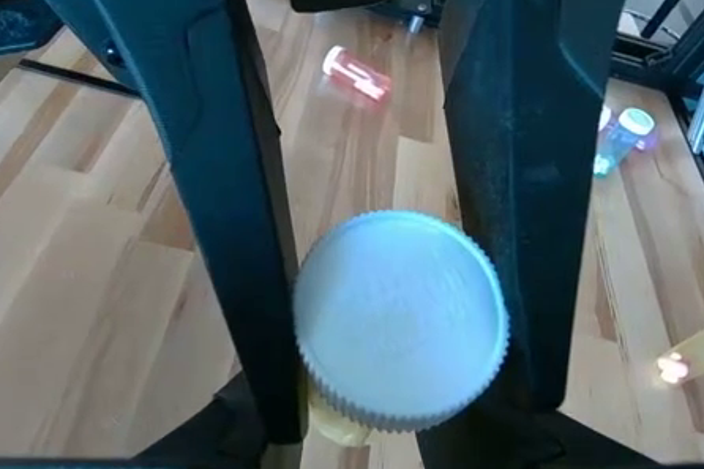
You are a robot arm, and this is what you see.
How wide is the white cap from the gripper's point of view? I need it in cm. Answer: 2.8 cm.
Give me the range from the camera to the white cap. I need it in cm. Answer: 6.8 cm.
